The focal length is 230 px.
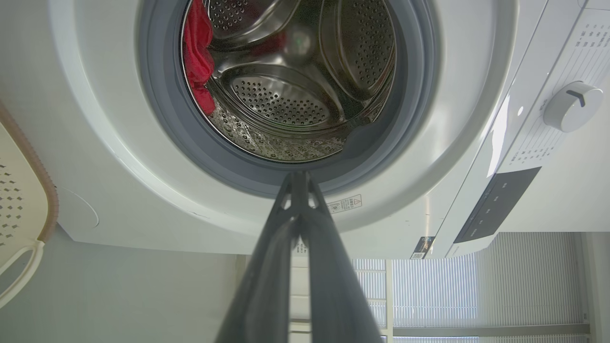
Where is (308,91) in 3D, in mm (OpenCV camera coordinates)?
(16, -209, 671)

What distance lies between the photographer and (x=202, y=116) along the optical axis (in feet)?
1.271

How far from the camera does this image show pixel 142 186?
35.4 cm

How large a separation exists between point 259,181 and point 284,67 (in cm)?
39.5

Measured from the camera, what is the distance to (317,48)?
23.66 inches

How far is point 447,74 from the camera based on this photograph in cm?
26.2

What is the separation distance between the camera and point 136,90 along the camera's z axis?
0.949 feet

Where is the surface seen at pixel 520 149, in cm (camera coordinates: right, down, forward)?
(28.7, -1.9, 29.8)

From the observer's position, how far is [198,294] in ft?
3.418

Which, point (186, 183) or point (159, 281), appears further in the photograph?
point (159, 281)

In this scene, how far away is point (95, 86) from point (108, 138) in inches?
2.74

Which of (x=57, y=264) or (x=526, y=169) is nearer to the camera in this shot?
(x=526, y=169)

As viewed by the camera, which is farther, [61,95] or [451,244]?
[451,244]

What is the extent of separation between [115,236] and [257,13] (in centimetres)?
58.2

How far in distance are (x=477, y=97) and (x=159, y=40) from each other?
371 mm

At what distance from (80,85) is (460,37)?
1.445 ft

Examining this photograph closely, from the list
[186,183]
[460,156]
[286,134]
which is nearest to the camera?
[460,156]

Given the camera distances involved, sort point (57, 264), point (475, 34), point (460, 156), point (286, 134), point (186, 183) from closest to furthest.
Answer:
point (475, 34)
point (460, 156)
point (186, 183)
point (57, 264)
point (286, 134)

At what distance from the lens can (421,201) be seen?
0.345m

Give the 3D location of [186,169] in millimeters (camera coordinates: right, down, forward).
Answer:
(-177, 8, 356)

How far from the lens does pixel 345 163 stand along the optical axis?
363 millimetres

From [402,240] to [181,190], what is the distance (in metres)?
0.377

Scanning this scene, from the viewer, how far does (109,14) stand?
24.2 centimetres
